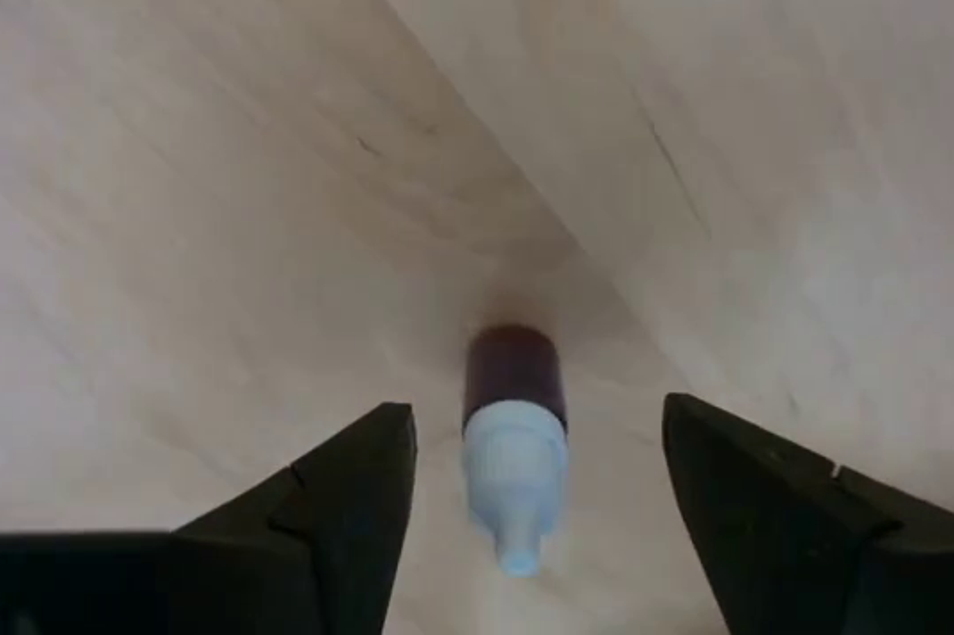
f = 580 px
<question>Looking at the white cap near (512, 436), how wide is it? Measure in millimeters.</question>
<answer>16 mm</answer>
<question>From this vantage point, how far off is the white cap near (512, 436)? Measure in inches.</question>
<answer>3.8 in</answer>
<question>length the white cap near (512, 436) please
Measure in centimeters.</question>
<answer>2.7 cm</answer>
